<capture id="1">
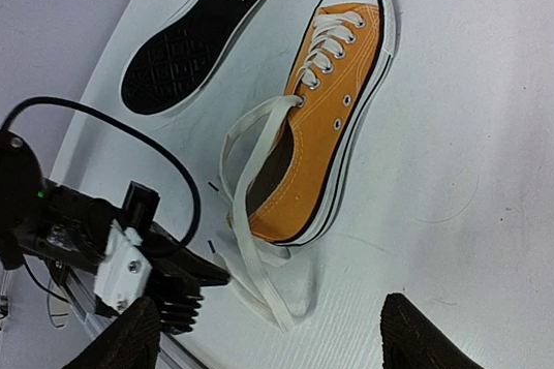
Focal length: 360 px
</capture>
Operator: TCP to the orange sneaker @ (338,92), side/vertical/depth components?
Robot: Right 5 centimeters, then up 0 centimeters, then forward 18 centimeters
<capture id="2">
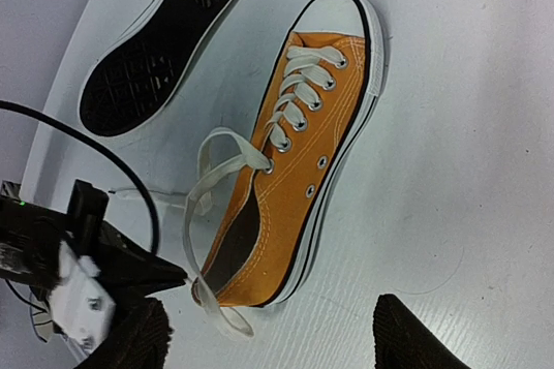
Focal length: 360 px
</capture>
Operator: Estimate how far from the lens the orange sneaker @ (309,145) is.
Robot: 22 centimeters
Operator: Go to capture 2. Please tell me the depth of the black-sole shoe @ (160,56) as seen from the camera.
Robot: 35 centimeters
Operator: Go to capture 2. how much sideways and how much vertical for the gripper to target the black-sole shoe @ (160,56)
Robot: Left 12 centimeters, then up 0 centimeters
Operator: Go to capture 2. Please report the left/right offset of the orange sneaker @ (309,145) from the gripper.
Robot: Right 2 centimeters
